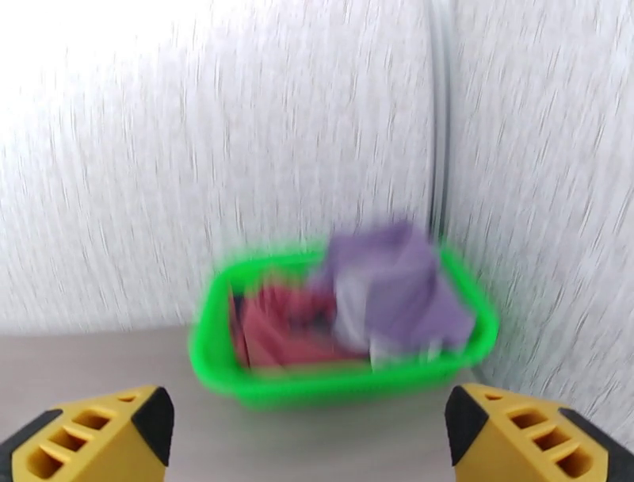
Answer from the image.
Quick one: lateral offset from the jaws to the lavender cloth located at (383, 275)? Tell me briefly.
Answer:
Roughly 8.1 centimeters right for the lavender cloth.
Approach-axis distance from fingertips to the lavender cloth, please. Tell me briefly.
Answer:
The lavender cloth: 28.0 centimeters.
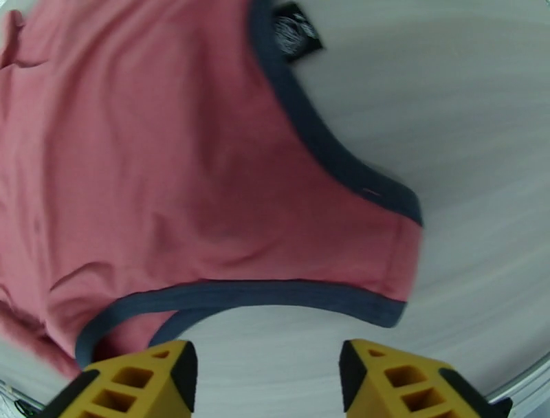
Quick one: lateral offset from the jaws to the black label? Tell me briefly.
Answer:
Roughly 1.2 centimeters right for the black label.
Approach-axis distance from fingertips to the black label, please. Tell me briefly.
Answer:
The black label: 12.4 centimeters.
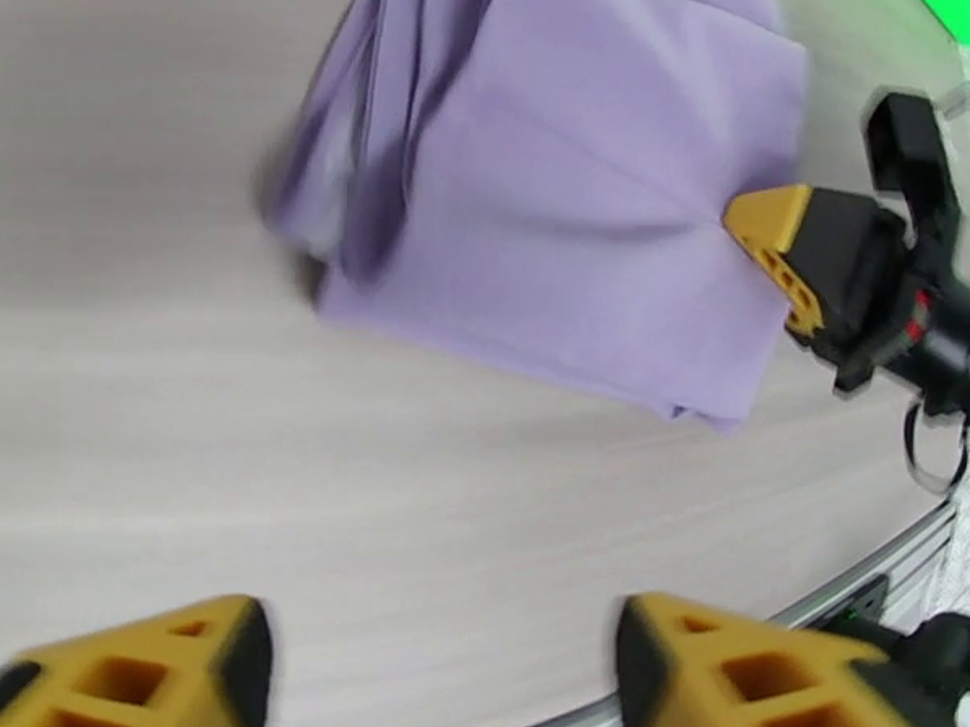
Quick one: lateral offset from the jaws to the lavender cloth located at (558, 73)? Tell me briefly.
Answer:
Roughly 5.2 centimeters right for the lavender cloth.
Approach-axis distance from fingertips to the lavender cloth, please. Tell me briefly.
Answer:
The lavender cloth: 20.6 centimeters.
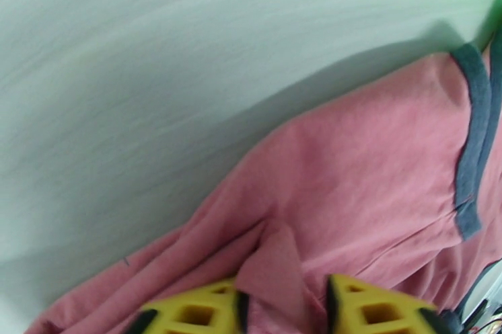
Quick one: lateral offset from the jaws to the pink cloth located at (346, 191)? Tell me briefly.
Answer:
Roughly 2.1 centimeters right for the pink cloth.
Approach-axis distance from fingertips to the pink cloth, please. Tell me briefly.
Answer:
The pink cloth: 1.9 centimeters.
